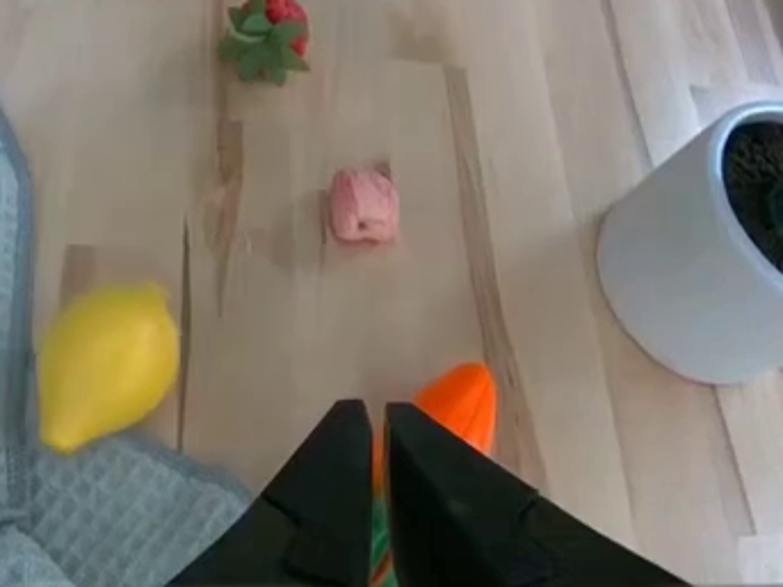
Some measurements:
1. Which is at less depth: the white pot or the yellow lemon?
The yellow lemon.
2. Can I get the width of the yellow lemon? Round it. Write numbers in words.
Four centimetres.
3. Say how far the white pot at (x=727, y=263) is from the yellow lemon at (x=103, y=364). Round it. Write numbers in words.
Twenty-two centimetres.
